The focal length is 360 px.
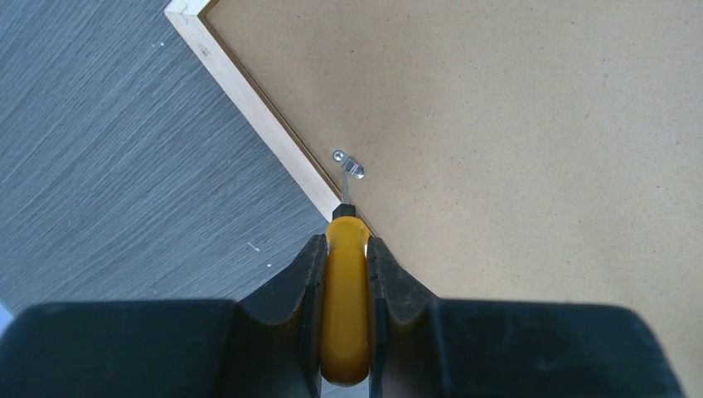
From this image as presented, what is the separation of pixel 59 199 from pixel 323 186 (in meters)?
0.22

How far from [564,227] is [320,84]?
0.17m

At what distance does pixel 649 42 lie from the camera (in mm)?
178

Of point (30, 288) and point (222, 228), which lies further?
point (30, 288)

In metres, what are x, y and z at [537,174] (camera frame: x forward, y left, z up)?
(0.207, -0.108, 0.016)

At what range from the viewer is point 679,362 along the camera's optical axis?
0.23 metres

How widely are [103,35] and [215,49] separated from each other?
0.287 feet

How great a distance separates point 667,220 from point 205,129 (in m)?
0.29

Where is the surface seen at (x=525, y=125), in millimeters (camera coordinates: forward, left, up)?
(199, -97, 42)

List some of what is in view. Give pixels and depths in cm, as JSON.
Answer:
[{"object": "yellow-handled screwdriver", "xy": [346, 309], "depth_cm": 10.4}, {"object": "small metal turn clip", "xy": [348, 162], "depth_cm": 21.7}]

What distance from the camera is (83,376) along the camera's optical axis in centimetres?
3.0

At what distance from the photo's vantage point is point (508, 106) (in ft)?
0.65

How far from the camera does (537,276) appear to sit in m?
0.23

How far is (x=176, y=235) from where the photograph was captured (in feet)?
0.87

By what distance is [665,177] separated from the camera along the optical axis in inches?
7.73

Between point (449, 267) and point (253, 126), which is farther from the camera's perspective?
point (449, 267)

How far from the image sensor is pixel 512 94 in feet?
0.64

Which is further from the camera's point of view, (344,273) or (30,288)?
(30,288)
